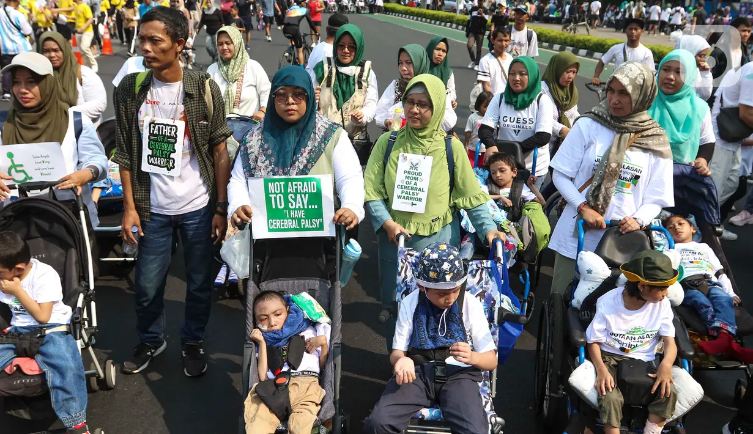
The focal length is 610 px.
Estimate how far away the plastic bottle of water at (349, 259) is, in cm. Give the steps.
Endpoints: (357, 241), (341, 285)
Real span ≈ 26.7 cm
Apparent span = √((357 - 341)² + (285 - 241)²) = 47 px
Distance from the camera = focal length · real span / apparent span = 610 · 26.7 / 47 = 346.5 cm
